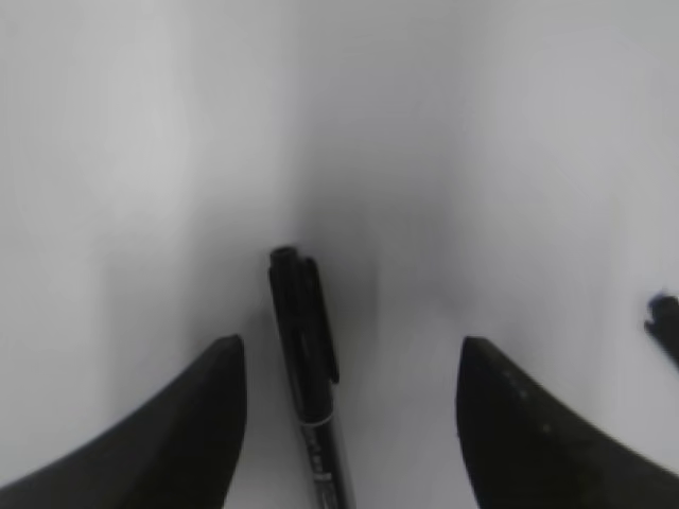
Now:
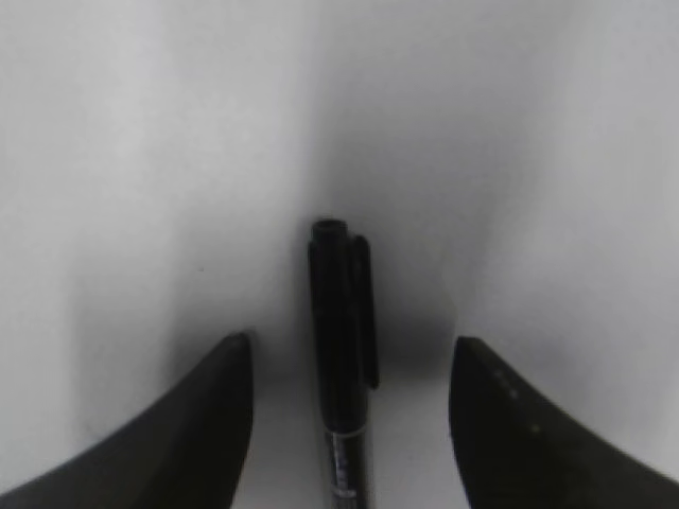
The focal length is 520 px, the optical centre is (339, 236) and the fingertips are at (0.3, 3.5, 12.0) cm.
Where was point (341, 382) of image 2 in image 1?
[305, 378]
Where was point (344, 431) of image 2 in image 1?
[312, 420]
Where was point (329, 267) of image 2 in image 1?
[286, 284]
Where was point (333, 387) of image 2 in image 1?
[300, 383]
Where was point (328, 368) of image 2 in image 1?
[294, 367]
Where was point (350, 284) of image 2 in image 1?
[305, 297]
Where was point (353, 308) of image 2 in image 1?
[309, 315]
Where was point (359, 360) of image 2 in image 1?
[319, 358]
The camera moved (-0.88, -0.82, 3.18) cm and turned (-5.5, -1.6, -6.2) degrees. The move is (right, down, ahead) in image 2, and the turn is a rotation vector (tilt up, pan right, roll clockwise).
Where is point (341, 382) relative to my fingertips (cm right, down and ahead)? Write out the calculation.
In image 1: (305, 378)
Lens distortion: small
With the camera's turn undone = (305, 378) rotated by (5.5, 1.6, 6.2) degrees = (308, 322)
Shift in y = 322 − 382 = -60 px
Pixels from centre = 322 − 236 = 86 px
Depth = (focal length × move down − pixels from centre × move ahead) ÷ shift = (520 × (-0.82) − 86 × 3.18) ÷ (-60) = (-426.4 − 273.48) ÷ (-60) = -699.88 ÷ (-60) = 11.7 cm
Right of the camera = (x − centre x) × depth ÷ focal length = (341 − 339) × 11.7 ÷ 520 = 0.0 cm
Down from the camera = (y − centre y) × depth ÷ focal length = (382 − 236) × 11.7 ÷ 520 = 3.3 cm
From the fingertips = (right, down, depth) − fingertips = (0.0, 3.3, 11.7) − (0.3, 3.5, 12.0) = (-0.3, -0.2, -0.3) cm
If I closed now, would that point be between the fingertips? yes
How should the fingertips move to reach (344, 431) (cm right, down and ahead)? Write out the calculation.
In image 1: (312, 420)
Lens distortion: small
With the camera's turn undone = (312, 420) rotated by (5.5, 1.6, 6.2) degrees = (311, 362)
Shift in y = 362 − 431 = -69 px
Pixels from centre = 362 − 236 = 126 px
Depth = (focal length × move down − pixels from centre × move ahead) ÷ shift = (520 × (-0.82) − 126 × 3.18) ÷ (-69) = (-426.4 − 400.68) ÷ (-69) = -827.08 ÷ (-69) = 12.0 cm
Right of the camera = (x − centre x) × depth ÷ focal length = (344 − 339) × 12.0 ÷ 520 = 0.1 cm
Down from the camera = (y − centre y) × depth ÷ focal length = (431 − 236) × 12.0 ÷ 520 = 4.5 cm
From the fingertips = (right, down, depth) − fingertips = (0.1, 4.5, 12.0) − (0.3, 3.5, 12.0) = (-0.2, 1.0, 0.0) cm
If I closed now, would that point be between the fingertips? yes
